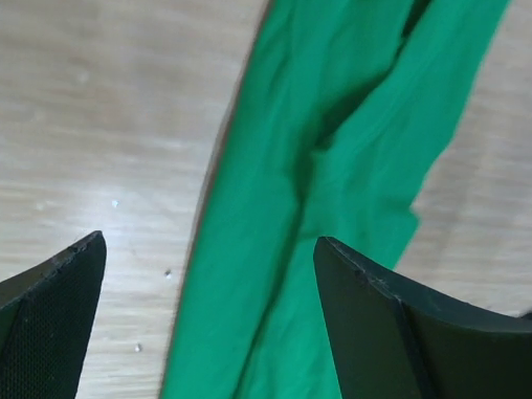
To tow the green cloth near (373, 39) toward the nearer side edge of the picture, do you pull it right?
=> yes
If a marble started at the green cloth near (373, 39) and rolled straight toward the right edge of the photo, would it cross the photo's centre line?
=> no
